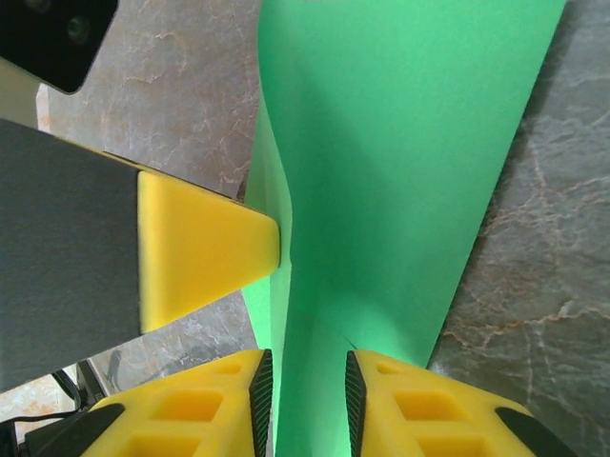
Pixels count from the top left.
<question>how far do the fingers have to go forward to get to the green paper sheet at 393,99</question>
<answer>~0.032 meters</answer>
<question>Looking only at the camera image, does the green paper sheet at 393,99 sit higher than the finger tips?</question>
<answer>yes</answer>
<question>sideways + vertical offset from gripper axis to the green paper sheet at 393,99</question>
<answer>right: 0.021 meters / up: 0.060 meters</answer>
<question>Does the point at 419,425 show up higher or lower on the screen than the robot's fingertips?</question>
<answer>lower</answer>
